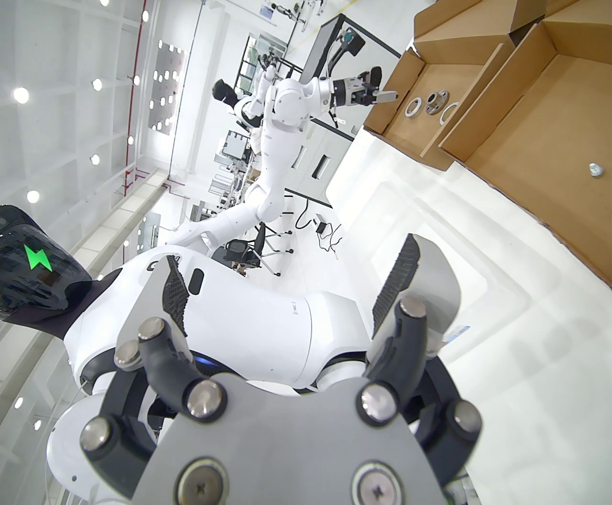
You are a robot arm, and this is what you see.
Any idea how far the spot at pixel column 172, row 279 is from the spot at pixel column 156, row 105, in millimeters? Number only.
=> 6886
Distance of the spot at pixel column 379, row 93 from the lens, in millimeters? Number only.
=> 527
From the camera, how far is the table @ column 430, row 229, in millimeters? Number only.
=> 433
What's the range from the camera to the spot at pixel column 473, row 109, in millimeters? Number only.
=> 340
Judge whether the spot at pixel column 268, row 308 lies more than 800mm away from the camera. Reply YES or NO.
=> NO.
